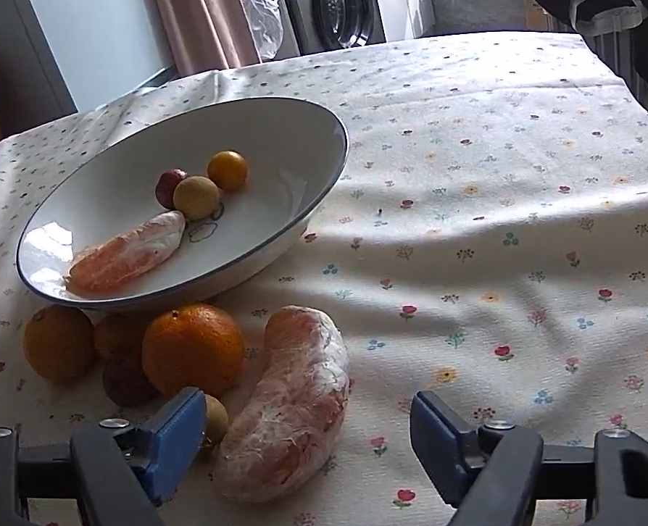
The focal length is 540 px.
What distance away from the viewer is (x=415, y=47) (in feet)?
1.641

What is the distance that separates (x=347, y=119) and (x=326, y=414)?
0.268 m

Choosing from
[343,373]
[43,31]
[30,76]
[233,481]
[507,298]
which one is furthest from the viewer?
[30,76]

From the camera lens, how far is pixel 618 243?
22.5 cm

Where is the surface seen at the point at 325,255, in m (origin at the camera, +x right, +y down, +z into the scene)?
(0.001, -0.004, 0.273)

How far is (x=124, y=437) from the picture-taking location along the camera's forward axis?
92mm

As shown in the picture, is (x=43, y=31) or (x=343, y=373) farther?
(x=43, y=31)

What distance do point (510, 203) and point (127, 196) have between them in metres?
0.247

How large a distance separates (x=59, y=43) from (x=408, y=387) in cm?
107.3

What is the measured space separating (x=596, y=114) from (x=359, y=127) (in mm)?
170

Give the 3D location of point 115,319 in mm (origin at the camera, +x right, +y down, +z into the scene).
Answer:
(-98, 27, 242)

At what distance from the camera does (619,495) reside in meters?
0.064

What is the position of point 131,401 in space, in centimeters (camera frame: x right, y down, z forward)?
(-8.4, 6.1, 22.1)

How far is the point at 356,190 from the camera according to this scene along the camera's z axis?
1.033 ft

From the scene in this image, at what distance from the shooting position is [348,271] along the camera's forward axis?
26.2cm

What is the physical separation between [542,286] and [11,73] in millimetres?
1202

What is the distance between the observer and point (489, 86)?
38.8 centimetres

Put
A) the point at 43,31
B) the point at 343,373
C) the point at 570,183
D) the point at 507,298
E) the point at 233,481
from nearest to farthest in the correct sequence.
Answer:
the point at 233,481, the point at 343,373, the point at 507,298, the point at 570,183, the point at 43,31

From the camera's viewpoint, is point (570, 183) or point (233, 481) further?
point (570, 183)

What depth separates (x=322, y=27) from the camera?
174.0 cm

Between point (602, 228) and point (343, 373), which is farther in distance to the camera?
point (602, 228)

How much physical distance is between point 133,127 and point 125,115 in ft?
0.100

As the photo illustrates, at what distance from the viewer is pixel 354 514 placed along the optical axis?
0.166m
